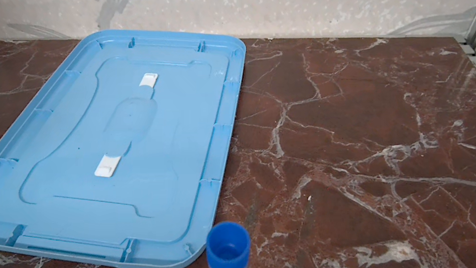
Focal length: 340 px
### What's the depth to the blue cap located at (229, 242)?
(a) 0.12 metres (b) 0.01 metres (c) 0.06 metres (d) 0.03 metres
(a)

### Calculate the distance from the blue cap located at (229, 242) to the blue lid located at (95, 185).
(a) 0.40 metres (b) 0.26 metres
(b)

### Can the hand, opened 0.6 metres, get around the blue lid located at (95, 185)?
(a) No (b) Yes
(b)

